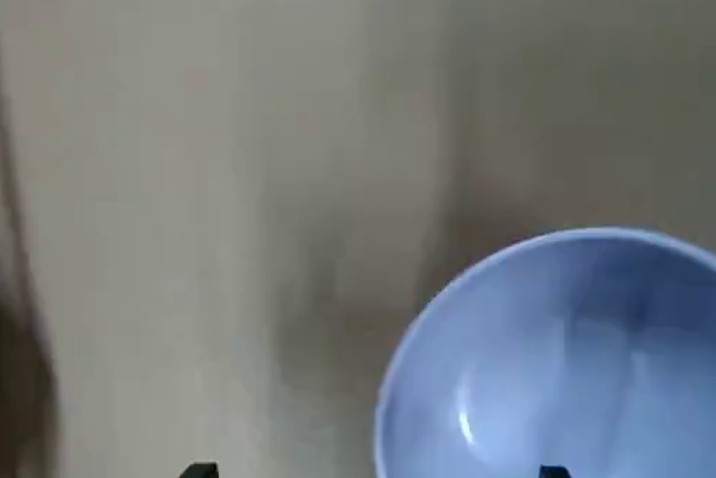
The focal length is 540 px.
Operator: How far does the TCP still need to travel forward to reach the level of the pale lavender bowl near column 603, row 417, in meters?
Robot: 0.063 m
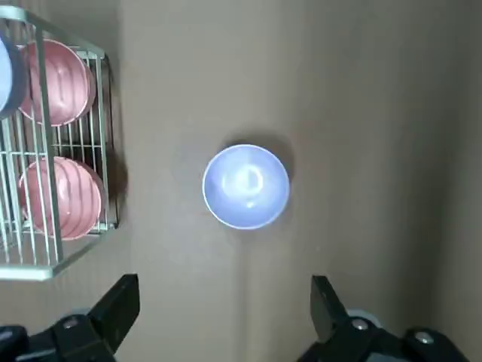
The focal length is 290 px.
Operator: How far does the TCP still need to travel forward to reach the level of the bowl near column 245, row 185, in meters?
Robot: 0.357 m
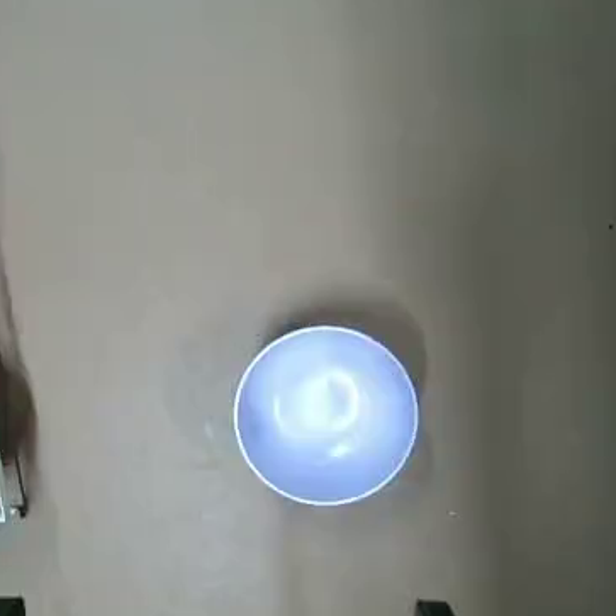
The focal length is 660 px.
Operator: How far does the TCP still need to travel forward to reach the level of the bowl near column 326, row 414, in meters?
Robot: 0.382 m
